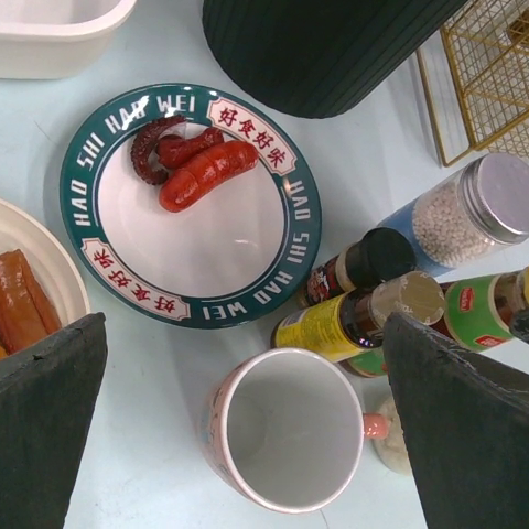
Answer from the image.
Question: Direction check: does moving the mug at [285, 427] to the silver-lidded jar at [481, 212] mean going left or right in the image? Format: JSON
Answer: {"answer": "right"}

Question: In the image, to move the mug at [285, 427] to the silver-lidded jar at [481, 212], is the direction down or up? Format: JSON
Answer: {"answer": "up"}

